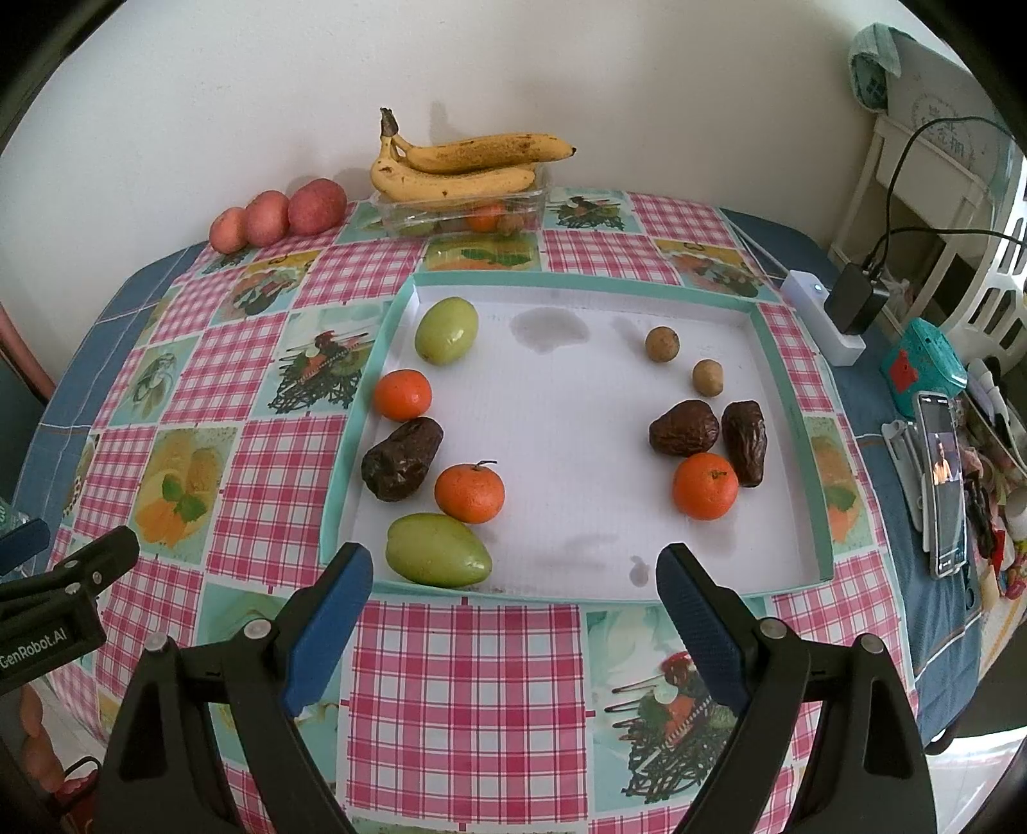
Side to side, the width of the green fruit near (429, 548) is about 3.6 cm.
The segment joining the green fruit near (429, 548) and the small round brown fruit near (661, 342) has a length of 20.8 cm.
The estimate for the length of the green fruit near (429, 548) is 5.2 cm.
